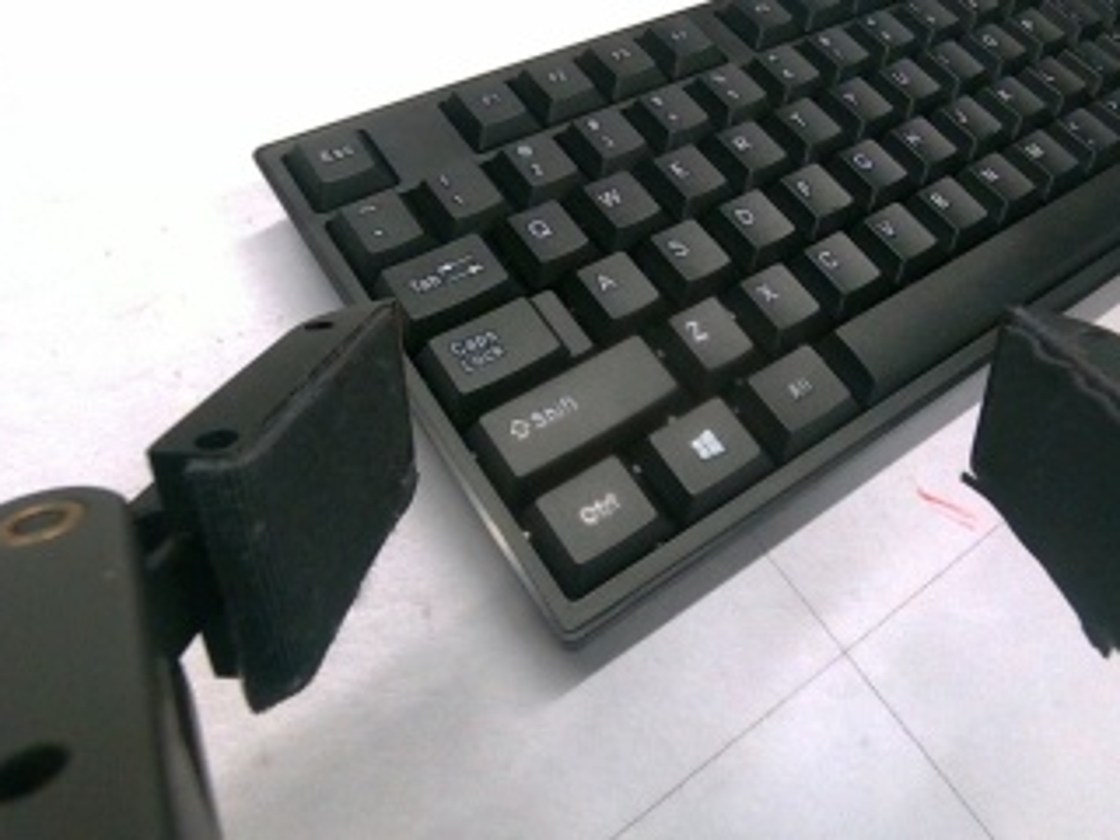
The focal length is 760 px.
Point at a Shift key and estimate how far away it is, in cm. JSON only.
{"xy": [589, 411], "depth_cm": 14.1}
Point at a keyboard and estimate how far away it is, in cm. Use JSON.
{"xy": [708, 229], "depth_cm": 17.2}
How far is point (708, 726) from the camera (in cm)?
13.3
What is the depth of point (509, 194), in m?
0.169
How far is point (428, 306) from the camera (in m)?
0.146
